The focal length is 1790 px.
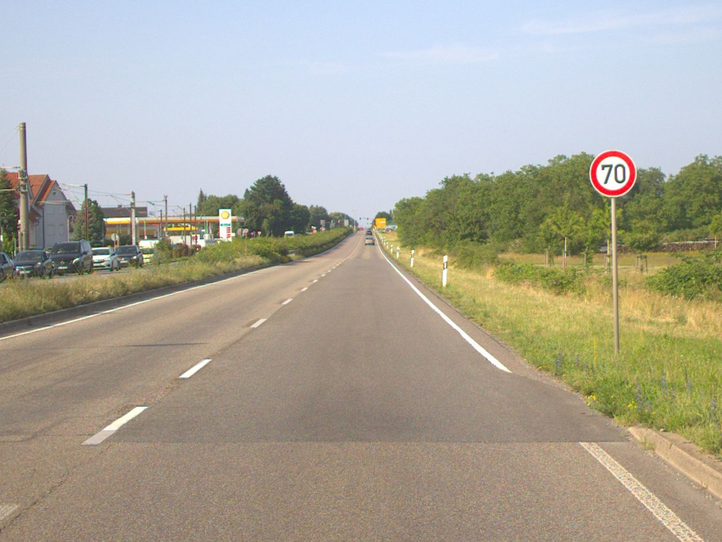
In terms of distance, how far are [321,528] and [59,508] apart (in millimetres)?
1589

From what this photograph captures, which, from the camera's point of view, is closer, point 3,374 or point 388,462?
point 388,462

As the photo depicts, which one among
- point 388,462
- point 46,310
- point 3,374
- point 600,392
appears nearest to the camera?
point 388,462

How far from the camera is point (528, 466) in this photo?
12.3 meters

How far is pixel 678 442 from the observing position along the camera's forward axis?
12.6m

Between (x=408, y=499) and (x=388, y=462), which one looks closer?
(x=408, y=499)

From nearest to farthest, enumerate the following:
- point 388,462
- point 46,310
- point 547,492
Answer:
point 547,492, point 388,462, point 46,310

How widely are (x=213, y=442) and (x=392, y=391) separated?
194 inches

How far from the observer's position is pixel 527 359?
2319 cm

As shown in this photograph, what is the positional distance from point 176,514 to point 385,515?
1.17 meters

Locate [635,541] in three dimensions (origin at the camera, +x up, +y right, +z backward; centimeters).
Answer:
(-139, 142, -924)

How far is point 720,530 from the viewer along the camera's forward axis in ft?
31.2

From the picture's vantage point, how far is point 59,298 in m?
35.3

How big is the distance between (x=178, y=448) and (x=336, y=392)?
5.08m

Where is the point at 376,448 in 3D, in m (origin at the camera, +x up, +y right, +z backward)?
(-1.30, 0.12, -13.25)

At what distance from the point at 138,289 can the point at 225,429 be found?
30.6 metres

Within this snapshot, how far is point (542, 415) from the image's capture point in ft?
51.8

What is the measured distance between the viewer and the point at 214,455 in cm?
1281

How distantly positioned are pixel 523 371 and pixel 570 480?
31.7ft

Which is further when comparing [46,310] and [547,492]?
[46,310]

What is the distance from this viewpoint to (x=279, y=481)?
448 inches

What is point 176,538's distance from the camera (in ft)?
30.9

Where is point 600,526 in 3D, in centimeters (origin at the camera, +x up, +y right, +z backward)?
(-137, 129, -964)
